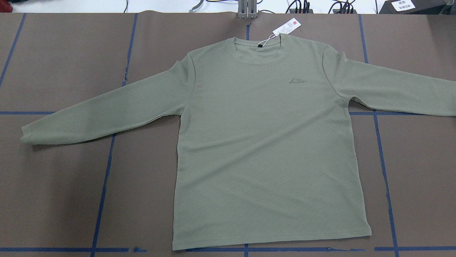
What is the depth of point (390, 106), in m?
0.906
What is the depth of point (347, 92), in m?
0.925
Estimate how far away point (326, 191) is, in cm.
81.5
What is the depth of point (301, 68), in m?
0.962
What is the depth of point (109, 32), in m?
1.007
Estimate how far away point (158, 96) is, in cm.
91.8
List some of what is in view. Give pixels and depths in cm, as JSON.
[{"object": "green long-sleeve shirt", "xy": [266, 155], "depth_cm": 85.4}, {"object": "white paper hang tag", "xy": [291, 25], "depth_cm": 102.4}]
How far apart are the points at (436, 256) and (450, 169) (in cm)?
25.7
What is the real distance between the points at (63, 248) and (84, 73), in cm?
54.7
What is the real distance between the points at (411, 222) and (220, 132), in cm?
59.9
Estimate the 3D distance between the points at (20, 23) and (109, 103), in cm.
50.0
